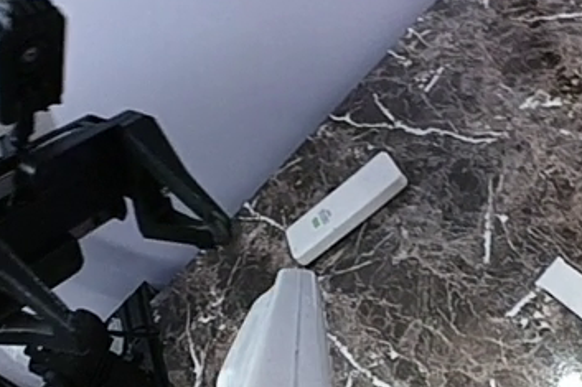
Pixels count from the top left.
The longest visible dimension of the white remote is 13.6 cm.
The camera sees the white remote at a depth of 54.3 cm.
